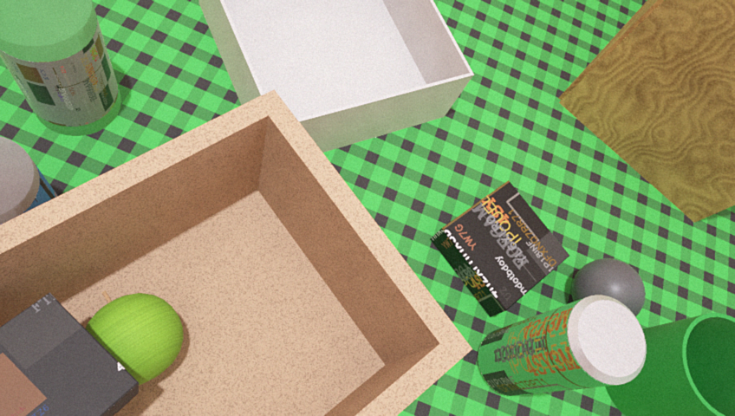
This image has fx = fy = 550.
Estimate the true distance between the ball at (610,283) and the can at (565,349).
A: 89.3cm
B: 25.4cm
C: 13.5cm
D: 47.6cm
C
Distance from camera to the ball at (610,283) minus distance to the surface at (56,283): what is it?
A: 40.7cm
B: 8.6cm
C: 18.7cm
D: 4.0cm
B
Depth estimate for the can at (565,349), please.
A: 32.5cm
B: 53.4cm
A
